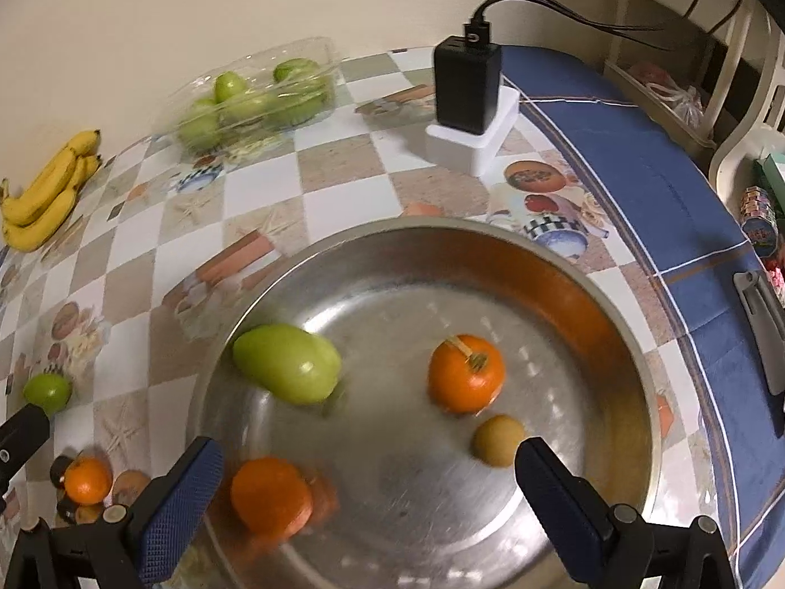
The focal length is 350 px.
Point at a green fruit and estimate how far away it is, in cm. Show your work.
Location: (291, 361)
Edge pixels: (273, 394), (298, 328)
Size in the image = √((298 - 273)² + (394 - 328)²) = 71 px
Real size ≈ 3.4 cm
Depth = focal length · real size / size in the image = 350 · 3.4 / 71 = 16.8 cm
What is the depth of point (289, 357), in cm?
15.9
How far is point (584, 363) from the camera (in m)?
0.16
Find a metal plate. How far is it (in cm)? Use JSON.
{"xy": [432, 575], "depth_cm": 14.3}
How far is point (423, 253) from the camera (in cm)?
18.9
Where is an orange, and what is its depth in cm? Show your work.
Location: (467, 371)
Edge pixels: (466, 334), (466, 413)
Size in the image = 413 - 334 = 79 px
Real size ≈ 3.6 cm
Depth = focal length · real size / size in the image = 350 · 3.6 / 79 = 15.9 cm
